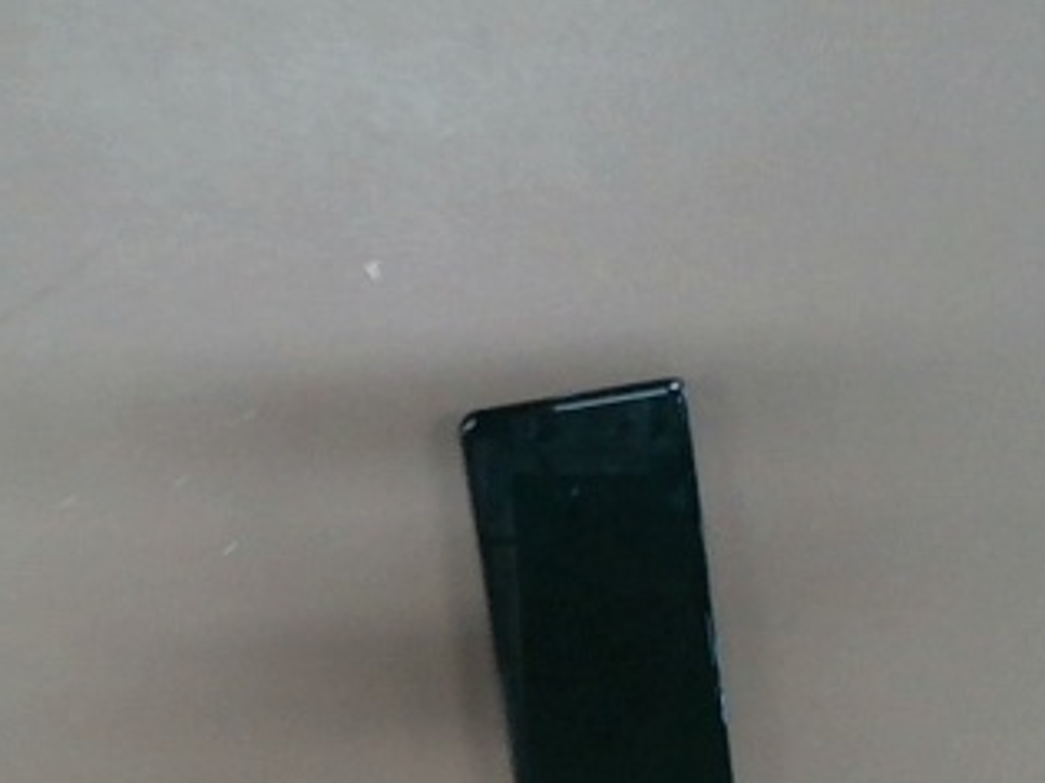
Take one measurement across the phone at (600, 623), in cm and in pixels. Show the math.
Physical size ≈ 7.0 cm
Edge pixels: (493, 639), (710, 608)
Size in pixels = √((710 − 493)² + (639 − 608)²) = 219 px
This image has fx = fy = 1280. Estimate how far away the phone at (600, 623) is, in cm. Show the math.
Distance from the camera = focal length × physical size / size in pixels = 1280 × 7.0 / 219 = 40.9 cm
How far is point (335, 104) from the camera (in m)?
0.382
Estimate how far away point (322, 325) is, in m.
0.398
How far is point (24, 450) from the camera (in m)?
0.408
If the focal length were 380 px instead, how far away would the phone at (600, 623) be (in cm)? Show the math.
Distance from the camera = focal length × physical size / size in pixels = 380 × 7.0 / 219 = 12.1 cm
